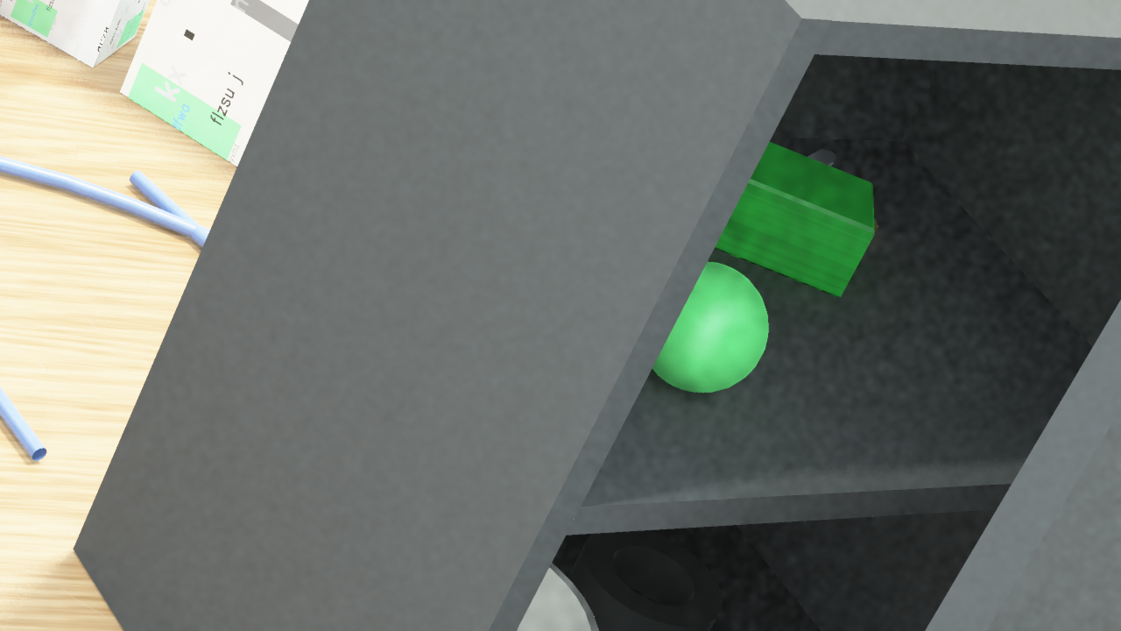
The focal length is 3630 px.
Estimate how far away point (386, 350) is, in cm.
108.3
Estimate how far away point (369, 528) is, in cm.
109.1
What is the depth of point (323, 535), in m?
1.11
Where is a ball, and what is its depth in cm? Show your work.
Location: (715, 333)
Edge pixels: (691, 391), (748, 280)
Size in the image = sqrt((748 - 691)^2 + (391 - 280)^2) = 125 px
Real size ≈ 3.7 cm
Distance from the camera = focal length * real size / size in the image = 3630 * 3.7 / 125 = 107.4 cm
